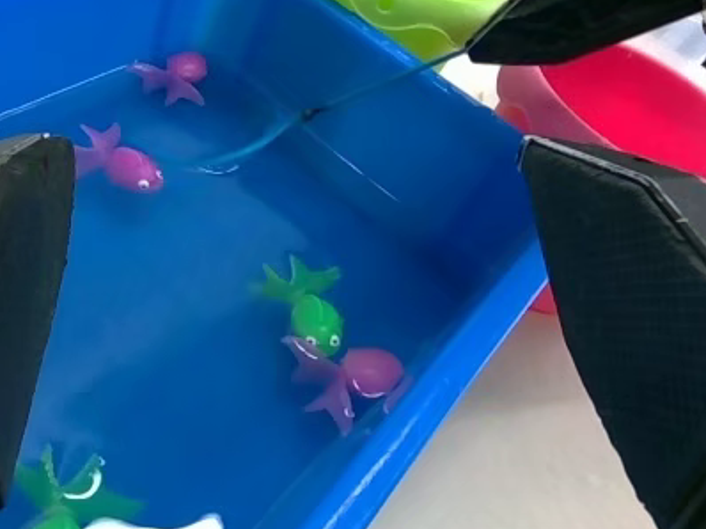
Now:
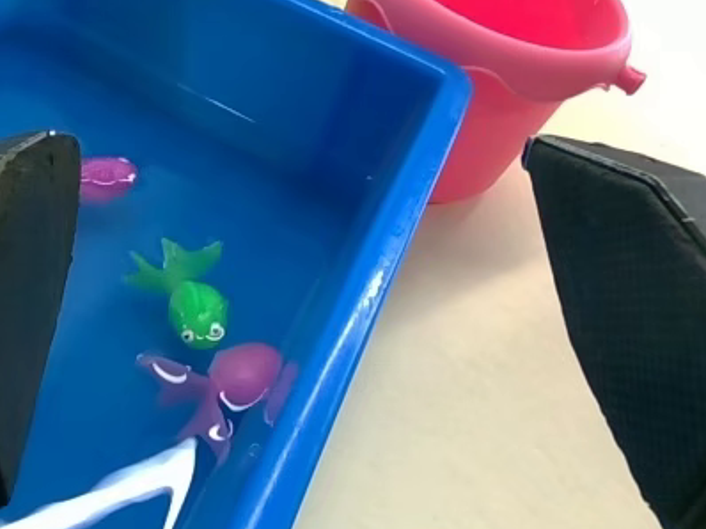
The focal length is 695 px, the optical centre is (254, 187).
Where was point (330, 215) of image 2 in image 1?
[442, 294]
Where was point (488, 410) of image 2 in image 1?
[559, 515]
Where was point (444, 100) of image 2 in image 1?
hidden
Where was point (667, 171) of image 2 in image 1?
on the gripper
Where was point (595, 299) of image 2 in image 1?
on the gripper
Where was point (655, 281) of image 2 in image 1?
on the gripper
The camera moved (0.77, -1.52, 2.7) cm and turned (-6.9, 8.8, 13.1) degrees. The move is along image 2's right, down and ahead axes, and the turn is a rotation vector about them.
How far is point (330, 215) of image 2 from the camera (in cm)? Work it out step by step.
Same point in image 1: (442, 294)
Lens distortion: small
Corrected for the turn = (442, 294) rotated by (6.9, -8.8, -13.1) degrees = (340, 176)
Shift in y = 176 - 215 = -39 px
Pixels from centre = 176 - 187 = -11 px
Depth = (focal length * move down - pixels from centre * move ahead) / shift = (695 * (-1.52) - (-11) * 2.7) / (-39) = (-1056.4 - (-29.7)) / (-39) = -1026.7 / (-39) = 26.3 cm
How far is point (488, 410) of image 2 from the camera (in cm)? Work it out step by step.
Same point in image 1: (559, 515)
Lens distortion: too large to triangulate
Depth ~ 23.6 cm
